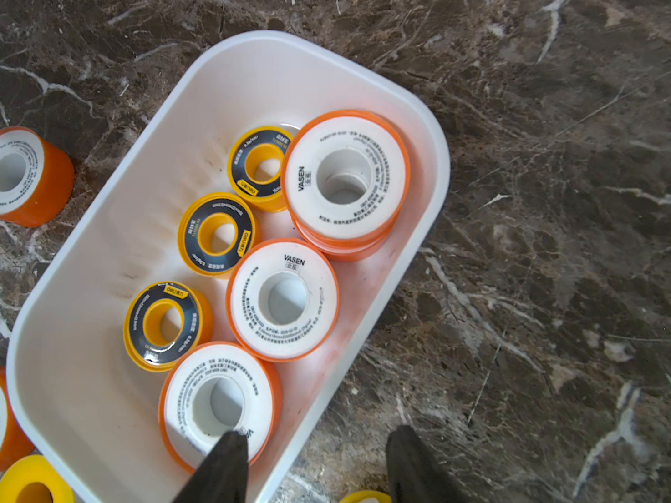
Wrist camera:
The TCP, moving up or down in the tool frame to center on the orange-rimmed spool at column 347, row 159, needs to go 6.1 centimetres up.
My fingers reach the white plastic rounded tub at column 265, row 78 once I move 3.6 centimetres to the left, 10.3 centimetres up and 17.1 centimetres forward.
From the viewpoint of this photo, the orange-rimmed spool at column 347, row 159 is 17.9 centimetres away.
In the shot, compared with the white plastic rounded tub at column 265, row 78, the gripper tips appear lower.
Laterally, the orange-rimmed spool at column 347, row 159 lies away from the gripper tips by 1.6 centimetres to the right.
